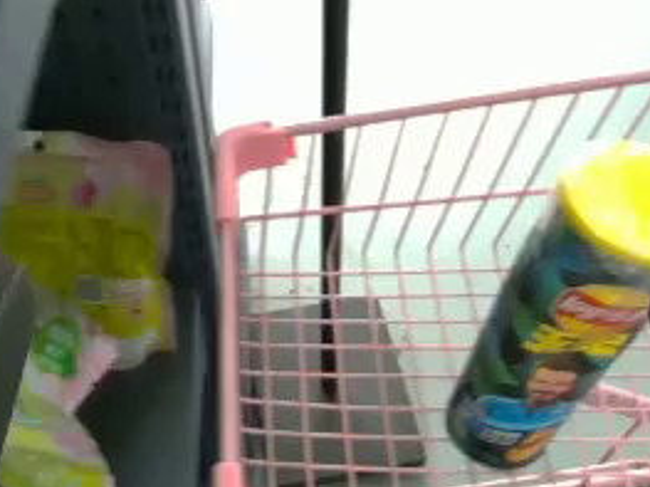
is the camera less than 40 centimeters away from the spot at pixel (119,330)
No
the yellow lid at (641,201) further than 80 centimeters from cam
No
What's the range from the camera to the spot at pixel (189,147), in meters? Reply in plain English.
In camera coordinates, the spot at pixel (189,147) has a depth of 0.542 meters.
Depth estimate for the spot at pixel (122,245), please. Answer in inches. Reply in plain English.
The spot at pixel (122,245) lies at roughly 19.7 inches from the camera.
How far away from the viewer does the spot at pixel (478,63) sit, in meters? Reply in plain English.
Along the camera's viewing axis, the spot at pixel (478,63) is 1.716 meters out.
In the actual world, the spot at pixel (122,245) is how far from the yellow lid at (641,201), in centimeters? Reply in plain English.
The straight-line distance between the spot at pixel (122,245) and the yellow lid at (641,201) is 30.5 centimeters.
